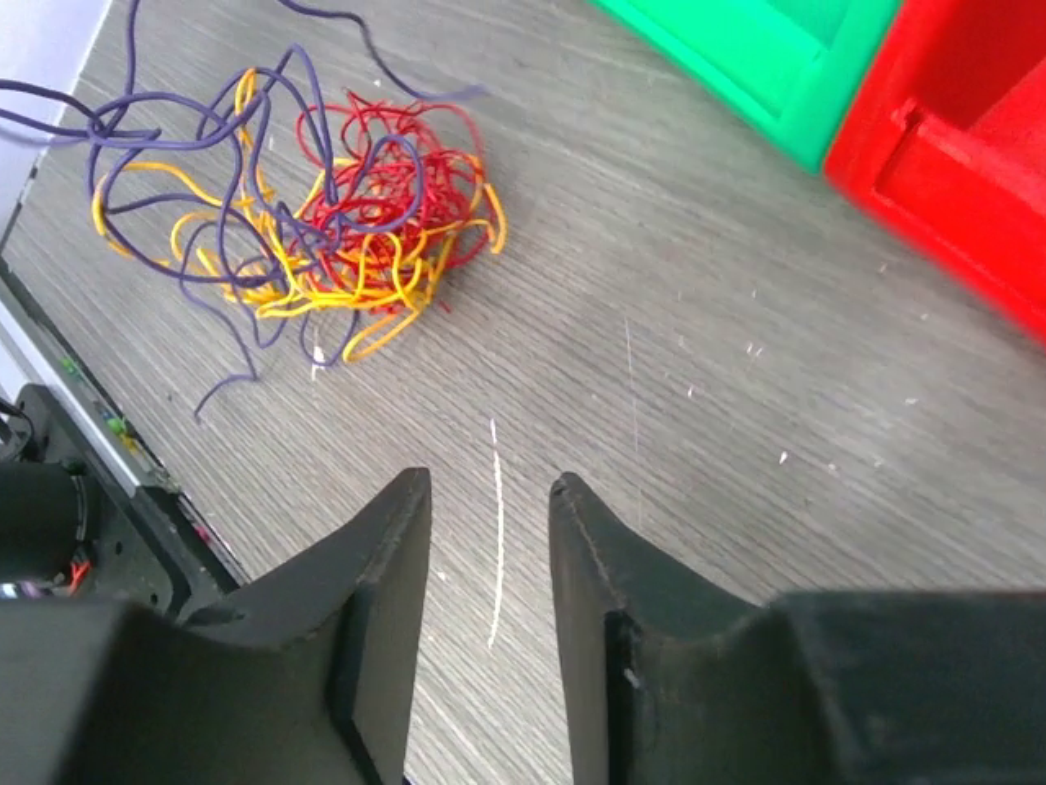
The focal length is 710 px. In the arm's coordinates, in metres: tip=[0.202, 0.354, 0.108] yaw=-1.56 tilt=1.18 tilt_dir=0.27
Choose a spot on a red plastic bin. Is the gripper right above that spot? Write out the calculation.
Red plastic bin: pixel (1001, 94)
Spot straight below the gripper: (642, 513)
Gap right in the picture ~ 0.109 m
Gap up in the picture ~ 0.104 m
Picture right, in the arm's axes = (cos(yaw), sin(yaw)) = (cos(-1.56), sin(-1.56)) = (0.011, -1.000)
Picture up, in the arm's axes = (-sin(yaw), cos(yaw)) = (1.000, 0.011)
Move = gap right * picture right + gap up * picture up = 0.109 * (0.011, -1.000) + 0.104 * (1.000, 0.011) = (0.105, -0.108) m
New position = tip + move = (0.202, 0.354) + (0.105, -0.108) = (0.307, 0.246) m
Length of the move = sqrt(0.105**2 + (-0.108)**2) = 0.151 m
Lined up (within 0.02 m)? 0.151 >= 0.02, so no
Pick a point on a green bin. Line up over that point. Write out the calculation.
Green bin: pixel (780, 53)
Spot straight below the gripper: (642, 513)
Gap right in the picture ~ 0.061 m
Gap up in the picture ~ 0.111 m
Picture right, in the arm's axes = (cos(yaw), sin(yaw)) = (cos(-1.56), sin(-1.56)) = (0.011, -1.000)
Picture up, in the arm's axes = (-sin(yaw), cos(yaw)) = (1.000, 0.011)
Move = gap right * picture right + gap up * picture up = 0.061 * (0.011, -1.000) + 0.111 * (1.000, 0.011) = (0.112, -0.060) m
New position = tip + move = (0.202, 0.354) + (0.112, -0.060) = (0.314, 0.294) m
Length of the move = sqrt(0.112**2 + (-0.060)**2) = 0.127 m
Lined up already (within 0.02 m)? 0.127 >= 0.02, so no
